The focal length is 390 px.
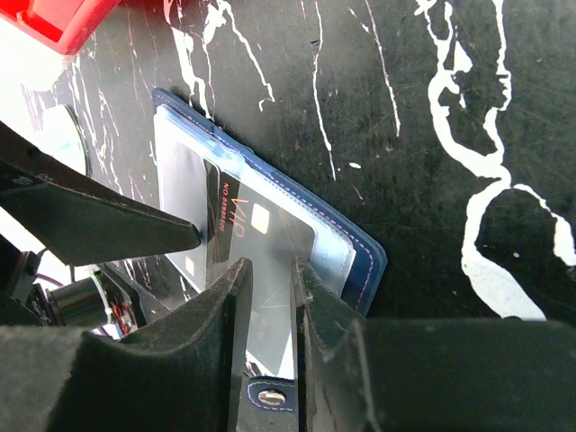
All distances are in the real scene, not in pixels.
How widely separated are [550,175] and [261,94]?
0.332 ft

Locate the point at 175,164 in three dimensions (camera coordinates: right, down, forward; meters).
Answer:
(-0.059, -0.027, 0.204)

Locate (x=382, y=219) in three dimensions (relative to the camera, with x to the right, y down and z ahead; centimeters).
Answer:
(2.9, 0.1, 12.1)

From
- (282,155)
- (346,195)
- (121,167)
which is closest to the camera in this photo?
(346,195)

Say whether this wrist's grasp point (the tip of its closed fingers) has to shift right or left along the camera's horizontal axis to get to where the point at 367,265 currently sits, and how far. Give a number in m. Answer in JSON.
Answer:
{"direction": "right", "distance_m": 0.033}

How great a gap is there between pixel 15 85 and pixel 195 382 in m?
0.728

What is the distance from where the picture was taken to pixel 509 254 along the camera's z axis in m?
0.093

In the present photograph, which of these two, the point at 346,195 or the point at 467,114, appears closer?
the point at 467,114

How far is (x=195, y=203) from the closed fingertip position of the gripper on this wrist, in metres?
0.070

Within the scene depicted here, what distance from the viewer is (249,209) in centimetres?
16.5

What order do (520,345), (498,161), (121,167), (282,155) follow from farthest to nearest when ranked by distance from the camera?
(121,167) > (282,155) > (498,161) > (520,345)

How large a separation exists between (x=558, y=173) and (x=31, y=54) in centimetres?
29.5

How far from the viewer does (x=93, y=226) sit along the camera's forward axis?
0.183 meters

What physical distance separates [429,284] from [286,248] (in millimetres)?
60

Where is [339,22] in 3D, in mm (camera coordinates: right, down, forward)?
(15, -56, 112)

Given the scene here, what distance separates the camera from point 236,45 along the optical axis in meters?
0.152

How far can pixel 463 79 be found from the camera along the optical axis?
90 mm

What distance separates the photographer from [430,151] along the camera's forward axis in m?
0.102

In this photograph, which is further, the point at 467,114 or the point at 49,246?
the point at 49,246

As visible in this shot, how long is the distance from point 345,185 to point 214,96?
0.268 ft

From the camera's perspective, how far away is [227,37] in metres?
0.155

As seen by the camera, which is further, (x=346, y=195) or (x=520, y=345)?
(x=346, y=195)

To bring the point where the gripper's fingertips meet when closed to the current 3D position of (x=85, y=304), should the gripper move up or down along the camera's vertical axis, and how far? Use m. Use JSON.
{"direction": "down", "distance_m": 0.082}

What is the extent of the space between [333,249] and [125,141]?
0.695 feet

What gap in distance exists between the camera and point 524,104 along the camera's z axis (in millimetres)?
82

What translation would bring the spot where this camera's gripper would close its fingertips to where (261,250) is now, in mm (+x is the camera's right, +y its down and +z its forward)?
(-4, -4, 19)

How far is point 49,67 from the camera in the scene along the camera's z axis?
0.857 feet
